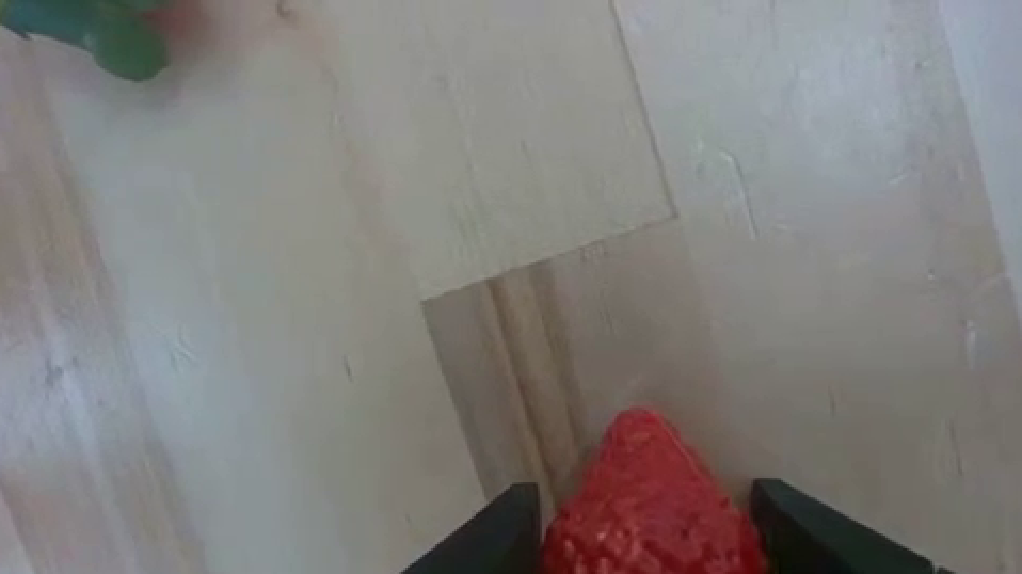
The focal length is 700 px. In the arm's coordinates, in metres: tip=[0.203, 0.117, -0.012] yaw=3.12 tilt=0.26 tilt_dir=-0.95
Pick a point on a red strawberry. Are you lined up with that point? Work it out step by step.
Red strawberry: pixel (647, 540)
Where the gripper would land: (648, 506)
Gap right in the image: about 0.001 m
Gap up in the image: about 0.001 m
Image right, in the arm's axes = (cos(yaw), sin(yaw)) = (cos(3.12), sin(3.12)) = (-1.000, 0.022)
Image up, in the arm's axes = (-sin(yaw), cos(yaw)) = (-0.022, -1.000)
Move = gap right * image right + gap up * image up = 0.001 * (-1.000, 0.022) + 0.001 * (-0.022, -1.000) = (-0.001, -0.001) m
New position = tip + move = (0.203, 0.117) + (-0.001, -0.001) = (0.202, 0.116) m
Distance to move = sqrt((-0.001)^2 + (-0.001)^2) = 0.001 m
Lined up (within 0.02 m)? 0.001 < 0.02, so yes
